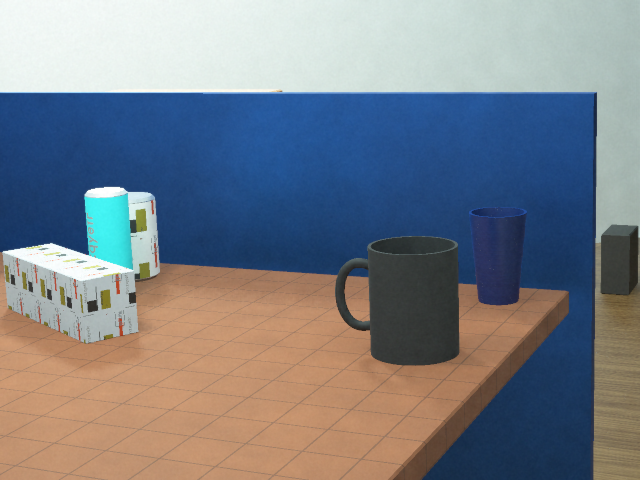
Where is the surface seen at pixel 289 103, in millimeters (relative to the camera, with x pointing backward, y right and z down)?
(-1658, -42, -188)

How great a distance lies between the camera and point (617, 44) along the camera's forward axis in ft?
16.936

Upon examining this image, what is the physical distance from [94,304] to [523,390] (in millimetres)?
607

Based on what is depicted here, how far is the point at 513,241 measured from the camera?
1385mm

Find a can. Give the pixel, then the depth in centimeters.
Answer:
(109, 225), 147.7 centimeters

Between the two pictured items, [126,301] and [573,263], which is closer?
[126,301]

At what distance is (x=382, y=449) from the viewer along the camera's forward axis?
98.1 centimetres

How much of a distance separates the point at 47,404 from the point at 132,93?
0.736 m

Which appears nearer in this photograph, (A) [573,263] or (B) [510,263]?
(B) [510,263]

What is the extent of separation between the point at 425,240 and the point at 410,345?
0.405ft

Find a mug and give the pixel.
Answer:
(408,299)

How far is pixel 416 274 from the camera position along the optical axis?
1174mm

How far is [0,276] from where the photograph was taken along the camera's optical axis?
164.8 cm

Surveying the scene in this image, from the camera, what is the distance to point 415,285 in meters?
1.176

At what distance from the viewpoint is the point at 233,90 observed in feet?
11.623

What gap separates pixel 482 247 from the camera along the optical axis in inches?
54.81

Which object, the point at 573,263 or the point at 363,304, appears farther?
the point at 573,263

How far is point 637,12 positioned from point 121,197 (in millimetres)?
4130

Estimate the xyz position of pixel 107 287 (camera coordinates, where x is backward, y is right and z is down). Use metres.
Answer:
(-1.316, -0.232, 0.052)
